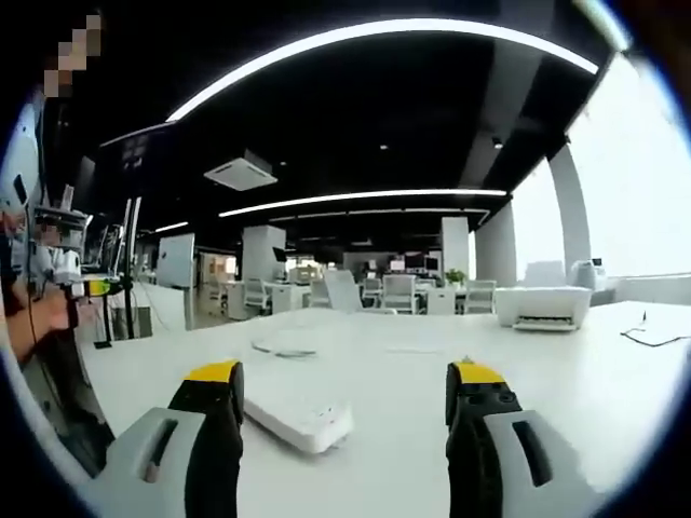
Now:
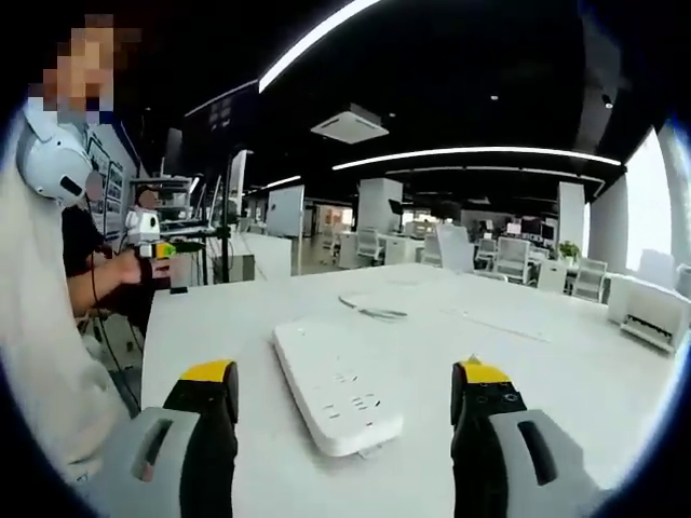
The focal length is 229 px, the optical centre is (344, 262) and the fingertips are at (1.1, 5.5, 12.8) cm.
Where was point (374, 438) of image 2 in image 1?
[338, 433]
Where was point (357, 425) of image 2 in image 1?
[323, 423]
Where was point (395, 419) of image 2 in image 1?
[348, 417]
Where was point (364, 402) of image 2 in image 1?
[319, 411]
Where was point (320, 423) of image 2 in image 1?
[292, 425]
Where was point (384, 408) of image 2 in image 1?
[337, 410]
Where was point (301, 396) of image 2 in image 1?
[261, 411]
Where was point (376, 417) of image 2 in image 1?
[335, 415]
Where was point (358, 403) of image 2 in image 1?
[315, 412]
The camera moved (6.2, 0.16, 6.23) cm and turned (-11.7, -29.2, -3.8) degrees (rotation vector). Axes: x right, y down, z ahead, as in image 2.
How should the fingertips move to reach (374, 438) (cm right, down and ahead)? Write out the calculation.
Match in image 1: (338, 433)
Lens distortion: too large to triangulate
Depth by eye: about 13.6 cm
Right of the camera: about 2.3 cm
Down from the camera: about 13.6 cm
From the fingertips = (right, down, depth) - fingertips = (2.3, 13.6, 13.6) - (1.1, 5.5, 12.8) = (1.2, 8.1, 0.8) cm
Would the fingertips close on that exact spot? no
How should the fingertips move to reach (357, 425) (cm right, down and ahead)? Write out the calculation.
Match in image 1: (323, 423)
Lens distortion: too large to triangulate
Depth by eye: about 13.6 cm
Right of the camera: about 1.0 cm
Down from the camera: about 12.0 cm
From the fingertips = (right, down, depth) - fingertips = (1.0, 12.0, 13.6) - (1.1, 5.5, 12.8) = (-0.1, 6.5, 0.8) cm
Would the fingertips close on that exact spot? no
